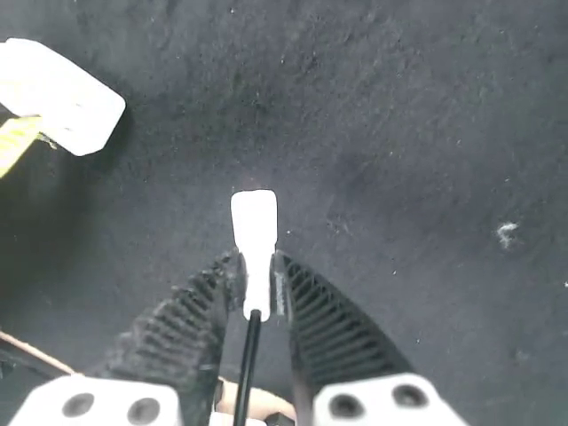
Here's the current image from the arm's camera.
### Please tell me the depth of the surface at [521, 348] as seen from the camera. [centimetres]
It's about 23.3 cm away.

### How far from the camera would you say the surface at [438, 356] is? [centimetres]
Roughly 23.6 cm from the viewpoint.

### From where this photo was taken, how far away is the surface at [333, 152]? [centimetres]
Around 19.5 cm.

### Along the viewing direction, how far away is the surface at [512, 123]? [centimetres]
18.9 cm.

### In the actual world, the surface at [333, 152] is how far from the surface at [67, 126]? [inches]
approx 4.7 in

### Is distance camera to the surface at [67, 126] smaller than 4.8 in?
Nope.

